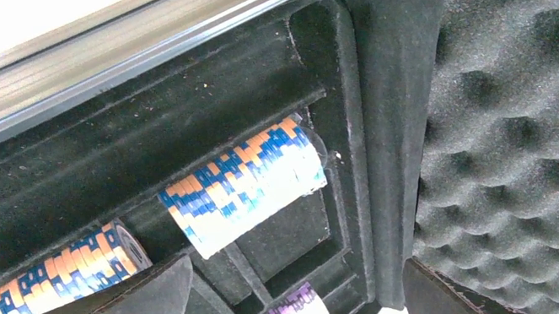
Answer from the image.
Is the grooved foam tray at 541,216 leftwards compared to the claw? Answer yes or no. no
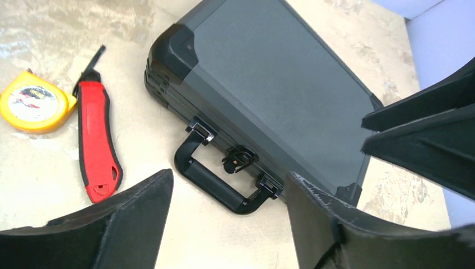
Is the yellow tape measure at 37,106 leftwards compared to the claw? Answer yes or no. yes
